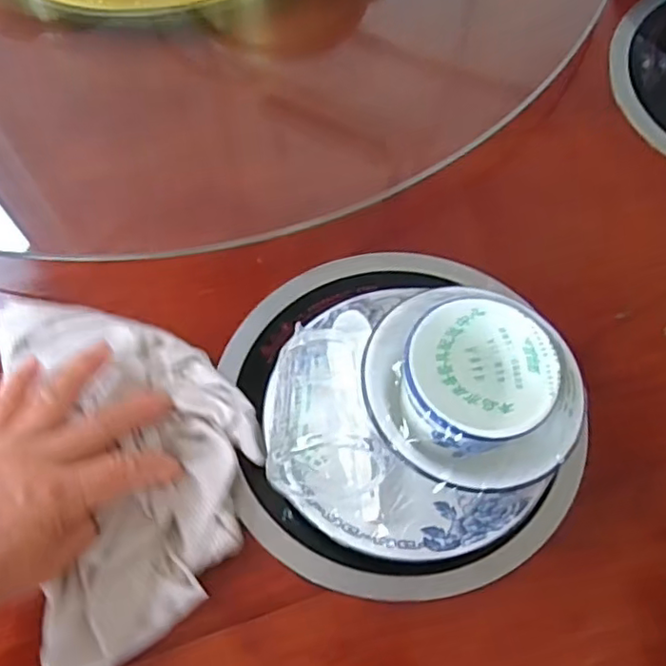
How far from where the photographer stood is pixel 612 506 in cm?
32.9

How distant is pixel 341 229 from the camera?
0.419m

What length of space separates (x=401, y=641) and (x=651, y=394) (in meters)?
0.209

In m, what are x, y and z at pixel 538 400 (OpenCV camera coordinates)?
(0.096, 0.034, 0.288)

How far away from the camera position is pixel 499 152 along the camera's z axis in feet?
1.531

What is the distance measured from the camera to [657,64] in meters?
0.530

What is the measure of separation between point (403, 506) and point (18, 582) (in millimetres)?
195

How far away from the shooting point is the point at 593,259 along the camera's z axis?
41.2cm

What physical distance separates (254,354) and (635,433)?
0.231m

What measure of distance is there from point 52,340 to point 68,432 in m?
0.088

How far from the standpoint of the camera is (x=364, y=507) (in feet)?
1.033

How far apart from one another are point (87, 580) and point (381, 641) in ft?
0.516

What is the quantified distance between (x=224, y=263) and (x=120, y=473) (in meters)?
0.168

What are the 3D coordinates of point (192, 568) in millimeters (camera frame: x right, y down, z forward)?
(-74, 125, 301)

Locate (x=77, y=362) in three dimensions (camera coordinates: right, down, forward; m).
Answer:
(-0.137, 0.019, 0.325)

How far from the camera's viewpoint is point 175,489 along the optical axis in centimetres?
32.5

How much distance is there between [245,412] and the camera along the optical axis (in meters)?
0.339

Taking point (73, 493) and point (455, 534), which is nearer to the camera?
point (73, 493)

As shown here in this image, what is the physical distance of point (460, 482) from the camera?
0.282m
